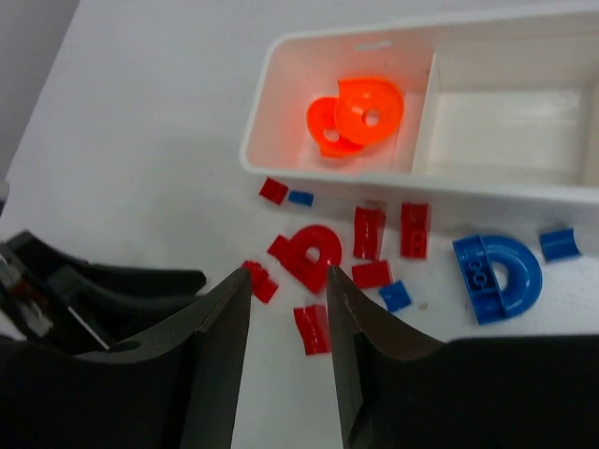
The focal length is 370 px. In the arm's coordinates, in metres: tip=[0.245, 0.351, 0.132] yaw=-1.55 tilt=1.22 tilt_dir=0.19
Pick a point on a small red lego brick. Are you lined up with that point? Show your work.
Small red lego brick: at (371, 275)
Where the gripper would land if lowered straight down: (364, 302)
Gap right in the picture: about 0.007 m
Gap up in the picture: about 0.016 m
Picture right, in the arm's axes = (cos(yaw), sin(yaw)) = (cos(-1.55), sin(-1.55)) = (0.021, -1.000)
Picture up, in the arm's axes = (-sin(yaw), cos(yaw)) = (1.000, 0.021)
Move = gap right * picture right + gap up * picture up = 0.007 * (0.021, -1.000) + 0.016 * (1.000, 0.021) = (0.016, -0.007) m
New position = tip + move = (0.245, 0.351) + (0.016, -0.007) = (0.261, 0.344) m
Length of the move = sqrt(0.016^2 + (-0.007)^2) = 0.017 m
Lined up (within 0.02 m)? 0.017 < 0.02, so yes
